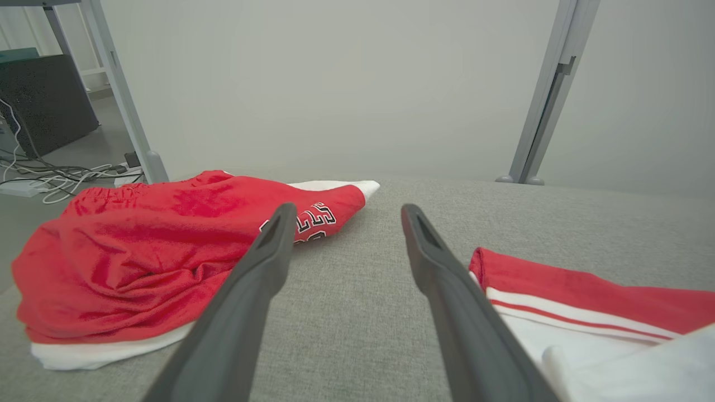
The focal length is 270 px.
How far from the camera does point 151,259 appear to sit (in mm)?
177

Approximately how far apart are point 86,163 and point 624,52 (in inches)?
76.18

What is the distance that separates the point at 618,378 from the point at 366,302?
15.2 cm

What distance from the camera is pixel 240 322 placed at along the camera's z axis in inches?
2.51

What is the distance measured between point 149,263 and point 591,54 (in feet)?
2.428

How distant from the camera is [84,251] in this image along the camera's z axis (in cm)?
16.7

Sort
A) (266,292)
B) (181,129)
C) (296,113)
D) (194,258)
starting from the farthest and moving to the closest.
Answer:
(181,129) → (296,113) → (194,258) → (266,292)

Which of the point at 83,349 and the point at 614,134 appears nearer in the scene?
the point at 83,349

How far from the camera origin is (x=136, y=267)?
0.559 ft

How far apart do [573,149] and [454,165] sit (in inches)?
10.17

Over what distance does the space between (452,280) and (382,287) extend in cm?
14.2

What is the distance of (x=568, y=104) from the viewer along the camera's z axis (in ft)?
1.817

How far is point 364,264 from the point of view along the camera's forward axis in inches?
8.87

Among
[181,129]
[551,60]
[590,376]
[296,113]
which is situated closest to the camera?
[590,376]

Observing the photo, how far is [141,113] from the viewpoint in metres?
0.731

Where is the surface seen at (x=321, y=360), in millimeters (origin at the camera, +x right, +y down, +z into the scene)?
(-21, 100, 162)

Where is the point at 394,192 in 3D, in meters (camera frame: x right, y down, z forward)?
(0.044, -0.002, 0.329)

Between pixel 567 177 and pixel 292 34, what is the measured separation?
70.0 cm

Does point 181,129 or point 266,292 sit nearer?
point 266,292

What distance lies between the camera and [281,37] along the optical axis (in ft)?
1.887

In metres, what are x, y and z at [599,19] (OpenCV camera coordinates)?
(0.441, -0.319, 0.472)

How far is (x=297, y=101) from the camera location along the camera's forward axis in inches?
25.23

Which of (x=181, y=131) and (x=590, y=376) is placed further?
(x=181, y=131)
